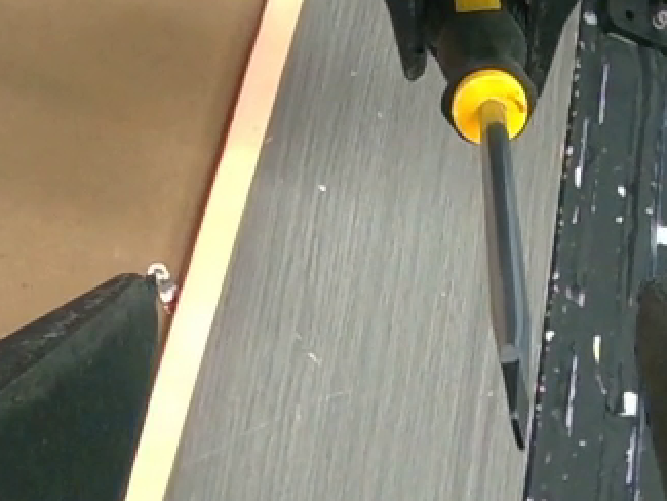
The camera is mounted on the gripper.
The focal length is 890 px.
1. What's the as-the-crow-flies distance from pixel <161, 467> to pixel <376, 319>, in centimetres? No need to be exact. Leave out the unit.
12
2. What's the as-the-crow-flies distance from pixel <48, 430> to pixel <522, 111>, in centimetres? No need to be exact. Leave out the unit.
13
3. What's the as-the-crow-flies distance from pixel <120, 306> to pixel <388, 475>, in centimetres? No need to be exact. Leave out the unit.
29
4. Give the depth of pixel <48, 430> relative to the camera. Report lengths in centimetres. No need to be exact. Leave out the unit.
11
